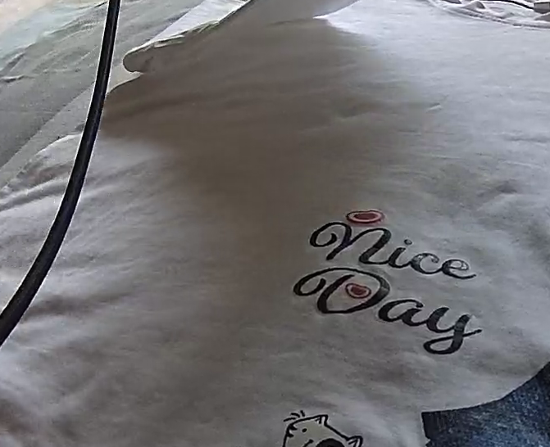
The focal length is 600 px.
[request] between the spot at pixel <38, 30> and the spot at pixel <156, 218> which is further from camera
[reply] the spot at pixel <38, 30>
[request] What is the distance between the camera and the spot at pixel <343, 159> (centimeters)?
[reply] 29.1 centimetres
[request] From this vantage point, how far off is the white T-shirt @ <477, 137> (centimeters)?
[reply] 28.1 centimetres
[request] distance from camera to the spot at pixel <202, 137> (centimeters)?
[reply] 34.6 centimetres
